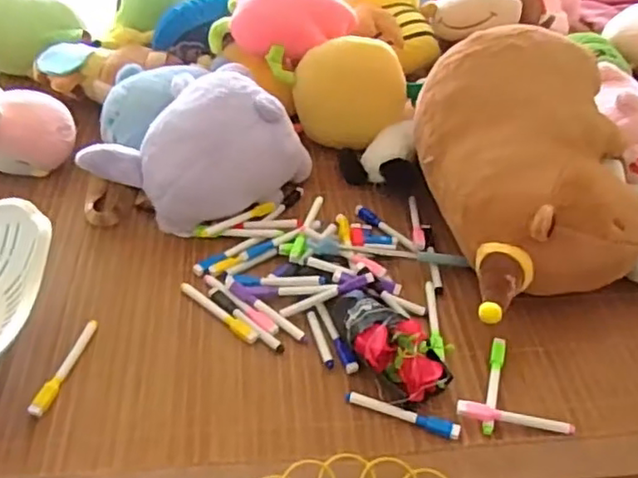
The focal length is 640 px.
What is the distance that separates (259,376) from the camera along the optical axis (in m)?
0.648

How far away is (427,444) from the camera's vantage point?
1.985 ft

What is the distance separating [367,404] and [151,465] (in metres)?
0.207

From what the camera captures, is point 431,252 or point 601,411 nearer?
point 601,411

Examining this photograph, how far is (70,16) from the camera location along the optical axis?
3.336ft

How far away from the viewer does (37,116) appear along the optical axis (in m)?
0.815

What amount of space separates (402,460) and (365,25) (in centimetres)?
68.0

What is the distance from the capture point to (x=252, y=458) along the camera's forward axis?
1.919 feet

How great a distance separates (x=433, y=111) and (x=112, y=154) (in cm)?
38.4

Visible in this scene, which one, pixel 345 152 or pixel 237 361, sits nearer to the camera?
pixel 237 361

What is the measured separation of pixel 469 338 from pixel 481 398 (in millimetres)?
77

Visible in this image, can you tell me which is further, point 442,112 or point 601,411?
point 442,112

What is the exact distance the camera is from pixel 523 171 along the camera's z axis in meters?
0.676

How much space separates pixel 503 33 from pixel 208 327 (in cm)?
48.7

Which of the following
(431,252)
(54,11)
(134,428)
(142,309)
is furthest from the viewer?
(54,11)

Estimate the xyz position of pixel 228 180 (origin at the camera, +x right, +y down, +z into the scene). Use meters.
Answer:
(-0.106, -0.069, 0.759)

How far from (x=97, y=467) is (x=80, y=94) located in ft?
1.902

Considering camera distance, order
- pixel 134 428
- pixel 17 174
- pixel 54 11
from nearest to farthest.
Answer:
pixel 134 428 → pixel 17 174 → pixel 54 11

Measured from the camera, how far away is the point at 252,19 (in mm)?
891

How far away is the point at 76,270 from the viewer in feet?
2.424

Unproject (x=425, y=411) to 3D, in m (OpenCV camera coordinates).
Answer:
(0.104, 0.168, 0.623)

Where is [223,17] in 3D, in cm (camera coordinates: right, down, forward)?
(-13.6, -31.5, 91.4)

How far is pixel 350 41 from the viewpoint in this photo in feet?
2.832
